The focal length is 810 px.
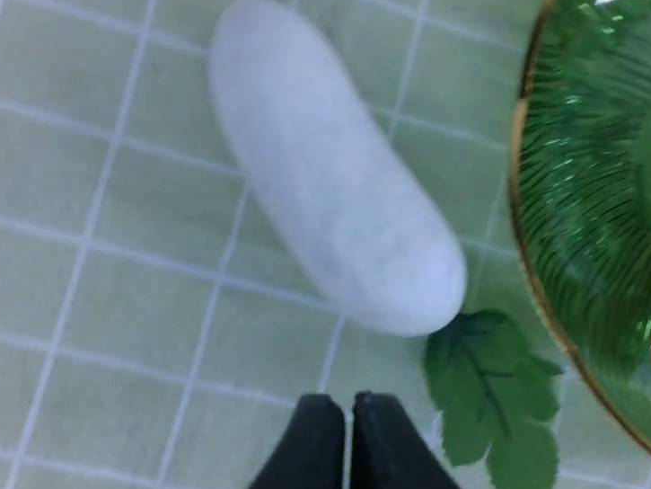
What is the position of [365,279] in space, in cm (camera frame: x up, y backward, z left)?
(-1.1, -25.2, -1.2)

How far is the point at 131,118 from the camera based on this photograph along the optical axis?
0.285 m

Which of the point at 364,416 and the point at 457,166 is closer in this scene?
the point at 364,416

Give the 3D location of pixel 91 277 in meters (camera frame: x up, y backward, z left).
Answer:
(-0.011, -0.282, 0.081)

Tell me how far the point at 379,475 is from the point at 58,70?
0.753 feet

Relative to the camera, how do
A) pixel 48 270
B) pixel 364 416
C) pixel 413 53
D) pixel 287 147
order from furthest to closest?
1. pixel 413 53
2. pixel 48 270
3. pixel 287 147
4. pixel 364 416

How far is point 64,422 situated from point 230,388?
58 millimetres

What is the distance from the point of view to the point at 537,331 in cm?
31.8

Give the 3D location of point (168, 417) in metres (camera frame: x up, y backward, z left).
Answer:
(-0.061, -0.288, 0.056)

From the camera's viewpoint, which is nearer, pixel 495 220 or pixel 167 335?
pixel 167 335

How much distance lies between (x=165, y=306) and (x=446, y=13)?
153 millimetres

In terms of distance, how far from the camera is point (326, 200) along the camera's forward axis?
249 millimetres

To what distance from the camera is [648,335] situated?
327 mm

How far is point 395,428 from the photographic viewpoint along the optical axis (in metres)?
0.102

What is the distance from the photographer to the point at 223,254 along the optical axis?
0.957 ft

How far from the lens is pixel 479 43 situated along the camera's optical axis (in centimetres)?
31.4

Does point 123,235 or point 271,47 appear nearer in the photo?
point 271,47

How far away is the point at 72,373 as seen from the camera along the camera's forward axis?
11.05 inches

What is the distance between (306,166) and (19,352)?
4.67 inches

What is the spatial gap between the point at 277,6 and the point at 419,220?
0.274 feet

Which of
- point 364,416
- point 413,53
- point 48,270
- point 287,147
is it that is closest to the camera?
point 364,416

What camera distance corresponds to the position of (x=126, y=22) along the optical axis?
285 millimetres

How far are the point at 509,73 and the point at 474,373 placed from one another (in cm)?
11.7
